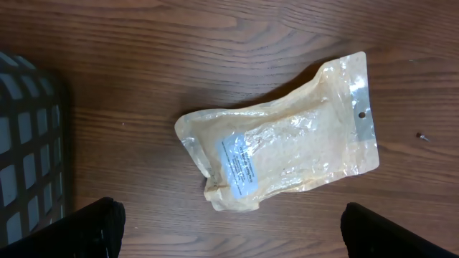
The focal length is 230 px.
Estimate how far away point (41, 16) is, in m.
0.239
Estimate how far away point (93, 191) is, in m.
0.288
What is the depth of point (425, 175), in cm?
34.2
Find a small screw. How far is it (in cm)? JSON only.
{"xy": [419, 135], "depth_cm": 32.5}
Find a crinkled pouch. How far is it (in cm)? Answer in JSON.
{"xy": [285, 144], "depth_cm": 26.8}
